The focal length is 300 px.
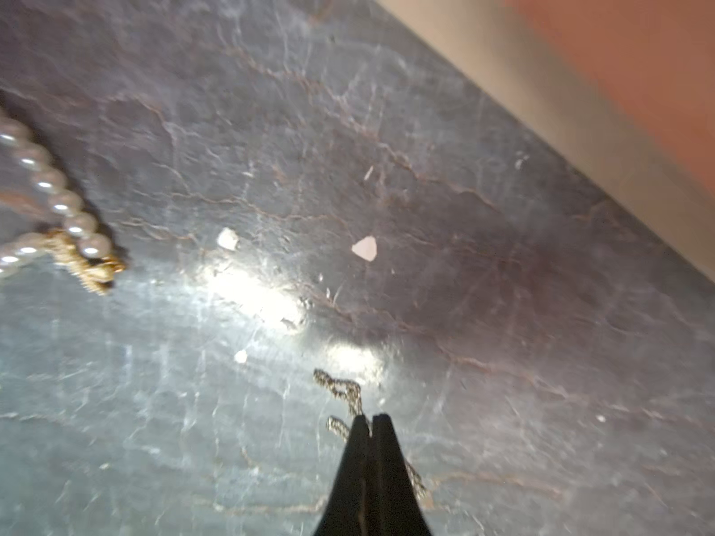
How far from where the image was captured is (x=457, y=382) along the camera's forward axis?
0.124 meters

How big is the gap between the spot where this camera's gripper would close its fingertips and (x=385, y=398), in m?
0.031

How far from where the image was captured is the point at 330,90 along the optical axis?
94 mm

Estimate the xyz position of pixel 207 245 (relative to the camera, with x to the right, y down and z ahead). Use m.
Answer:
(-0.053, -0.007, 0.109)

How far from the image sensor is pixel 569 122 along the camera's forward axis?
0.304 feet

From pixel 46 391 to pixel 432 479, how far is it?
16.5cm

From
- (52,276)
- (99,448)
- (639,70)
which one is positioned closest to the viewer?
(639,70)

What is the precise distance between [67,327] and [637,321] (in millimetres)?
220

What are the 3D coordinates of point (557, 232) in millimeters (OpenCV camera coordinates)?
(73, -12, 105)

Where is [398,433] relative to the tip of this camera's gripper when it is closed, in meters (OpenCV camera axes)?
(0.013, 0.018, 0.036)

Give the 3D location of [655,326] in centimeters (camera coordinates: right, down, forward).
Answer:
(12.0, 2.2, 11.6)

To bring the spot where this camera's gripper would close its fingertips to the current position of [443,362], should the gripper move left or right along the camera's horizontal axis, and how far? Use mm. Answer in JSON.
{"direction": "right", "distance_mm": 30}

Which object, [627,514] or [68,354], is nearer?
[68,354]

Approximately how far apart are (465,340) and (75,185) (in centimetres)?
14.7

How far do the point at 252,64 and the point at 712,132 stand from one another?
149mm

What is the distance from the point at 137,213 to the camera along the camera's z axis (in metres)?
0.106

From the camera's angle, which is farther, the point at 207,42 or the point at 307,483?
the point at 307,483

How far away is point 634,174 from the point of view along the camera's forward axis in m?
0.097

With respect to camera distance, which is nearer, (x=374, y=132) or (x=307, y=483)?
(x=374, y=132)

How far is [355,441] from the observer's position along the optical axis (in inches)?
3.23

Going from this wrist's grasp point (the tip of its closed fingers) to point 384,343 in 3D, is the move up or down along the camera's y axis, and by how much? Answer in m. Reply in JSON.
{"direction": "up", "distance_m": 0.021}

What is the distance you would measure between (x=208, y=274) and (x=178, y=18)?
7.4cm

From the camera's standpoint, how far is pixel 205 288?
0.113m

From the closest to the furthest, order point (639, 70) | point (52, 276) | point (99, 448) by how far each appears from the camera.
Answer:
point (639, 70), point (52, 276), point (99, 448)

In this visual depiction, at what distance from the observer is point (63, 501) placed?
0.143m

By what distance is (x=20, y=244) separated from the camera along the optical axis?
0.342 feet

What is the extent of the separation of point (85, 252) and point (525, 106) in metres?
0.150
